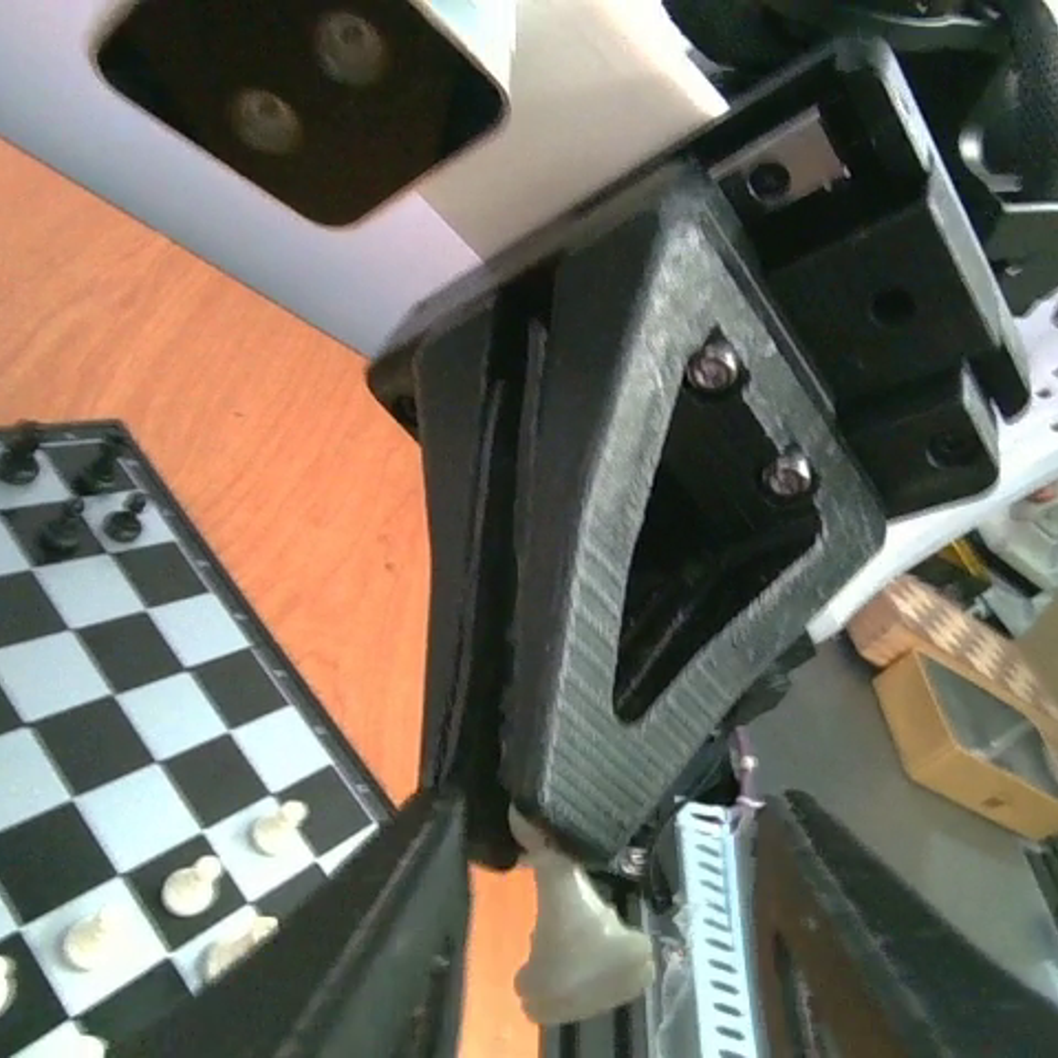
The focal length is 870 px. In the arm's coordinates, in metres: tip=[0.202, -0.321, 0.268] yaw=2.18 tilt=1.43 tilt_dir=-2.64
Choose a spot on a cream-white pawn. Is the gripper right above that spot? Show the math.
Cream-white pawn: at (587, 968)
Going straight down, the gripper lands at: (612, 848)
Gap right in the picture ≈ 0.004 m
Gap up in the picture ≈ -0.009 m
Picture right, in the arm's axes = (cos(yaw), sin(yaw)) = (cos(2.18), sin(2.18)) = (-0.572, 0.820)
Picture up, in the arm's axes = (-sin(yaw), cos(yaw)) = (-0.820, -0.572)
Move = gap right × picture right + gap up × picture up = 0.004 × (-0.572, 0.820) + (-0.009) × (-0.820, -0.572) = (0.005, 0.008) m
New position = tip + move = (0.202, -0.321) + (0.005, 0.008) = (0.207, -0.313) m
Length of the move = √(0.005² + 0.008²) = 0.009 m
Lined up (within 0.02 m)? 0.009 < 0.02, so yes
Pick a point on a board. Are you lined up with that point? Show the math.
Board: at (106, 715)
Going straight down, the gripper lands at: (612, 848)
Gap right in the picture ≈ -0.063 m
Gap up in the picture ≈ 0.163 m
Picture right, in the arm's axes = (cos(yaw), sin(yaw)) = (cos(2.18), sin(2.18)) = (-0.572, 0.820)
Picture up, in the arm's axes = (-sin(yaw), cos(yaw)) = (-0.820, -0.572)
Move = gap right × picture right + gap up × picture up = -0.063 × (-0.572, 0.820) + 0.163 × (-0.820, -0.572) = (-0.098, -0.145) m
New position = tip + move = (0.202, -0.321) + (-0.098, -0.145) = (0.104, -0.466) m
Length of the move = √((-0.098)² + (-0.145)²) = 0.175 m
Lined up (within 0.02 m)? 0.175 ≥ 0.02, so no
